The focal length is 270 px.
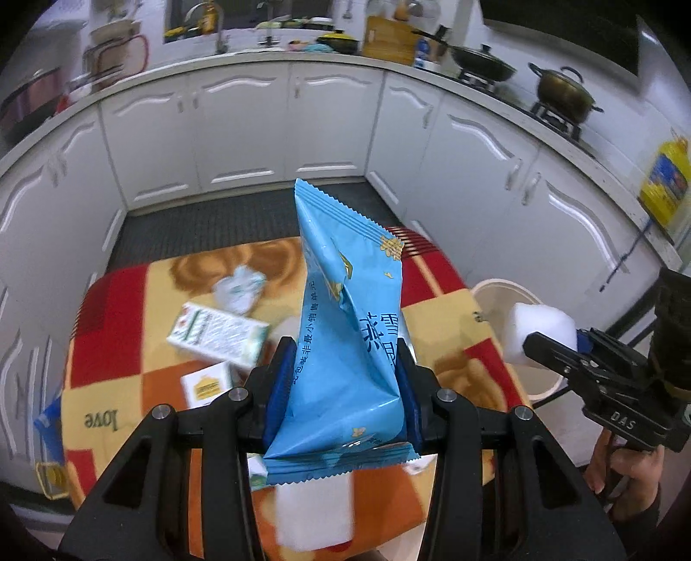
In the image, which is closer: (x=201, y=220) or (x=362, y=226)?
(x=362, y=226)

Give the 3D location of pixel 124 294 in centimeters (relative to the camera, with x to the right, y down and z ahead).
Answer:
(-30.4, 1.7, 28.0)

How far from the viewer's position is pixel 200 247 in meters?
1.046

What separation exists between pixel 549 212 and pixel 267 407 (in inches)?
29.53

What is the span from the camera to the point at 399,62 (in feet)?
3.590

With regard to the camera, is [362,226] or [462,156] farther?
[462,156]

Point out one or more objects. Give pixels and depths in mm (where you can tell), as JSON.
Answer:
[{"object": "white sheet", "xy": [315, 514]}, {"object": "crumpled wrapper", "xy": [240, 287], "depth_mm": 288}, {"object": "blue snack wrapper", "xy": [346, 328]}, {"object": "dark floor mat", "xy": [207, 225], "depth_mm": 1142}]

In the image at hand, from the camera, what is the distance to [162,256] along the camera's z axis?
979 mm

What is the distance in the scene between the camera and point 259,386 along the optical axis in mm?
81

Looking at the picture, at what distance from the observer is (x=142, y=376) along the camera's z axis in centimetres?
22.2

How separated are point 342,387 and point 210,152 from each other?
134.2 centimetres

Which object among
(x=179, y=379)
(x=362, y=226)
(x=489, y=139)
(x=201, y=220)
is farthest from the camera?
(x=201, y=220)

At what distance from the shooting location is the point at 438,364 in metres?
0.284

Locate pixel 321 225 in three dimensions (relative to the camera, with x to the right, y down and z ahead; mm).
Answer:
(-7, -21, 96)

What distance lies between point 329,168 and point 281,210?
37.5cm

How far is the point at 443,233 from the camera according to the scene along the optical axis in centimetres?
96.9

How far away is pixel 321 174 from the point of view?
1394 millimetres

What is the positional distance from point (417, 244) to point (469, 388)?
9.41 inches
